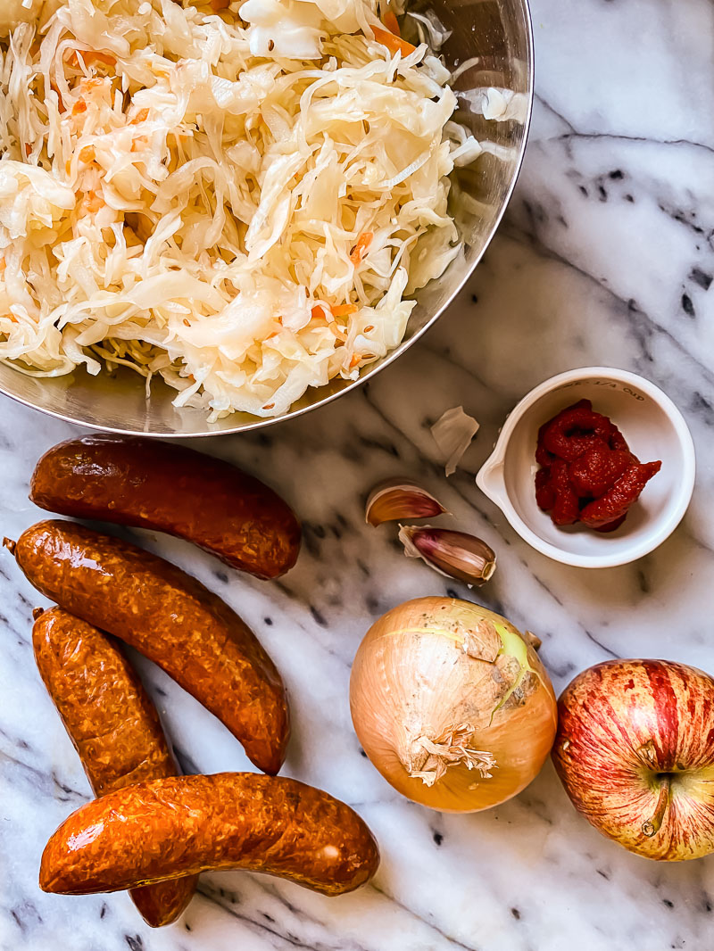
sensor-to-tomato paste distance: 50.8 centimetres.
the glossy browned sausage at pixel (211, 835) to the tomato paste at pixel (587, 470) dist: 19.4 centimetres.
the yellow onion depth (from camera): 49.1 centimetres.
